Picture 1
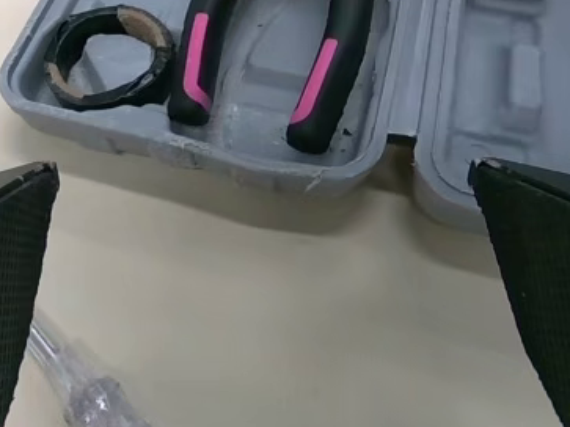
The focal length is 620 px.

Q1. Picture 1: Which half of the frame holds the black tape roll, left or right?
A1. left

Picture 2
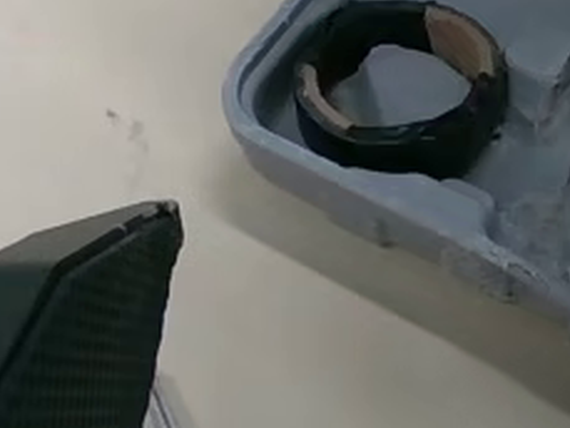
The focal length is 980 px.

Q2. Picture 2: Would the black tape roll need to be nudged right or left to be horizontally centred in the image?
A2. left

